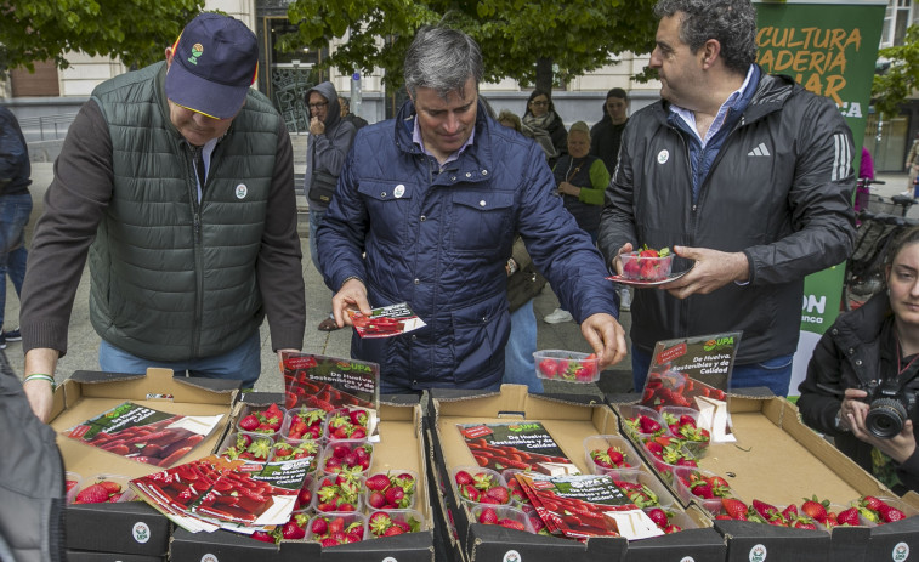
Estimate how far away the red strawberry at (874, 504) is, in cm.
173.8
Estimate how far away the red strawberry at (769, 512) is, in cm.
169.0
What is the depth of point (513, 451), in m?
1.993
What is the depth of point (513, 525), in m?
1.562
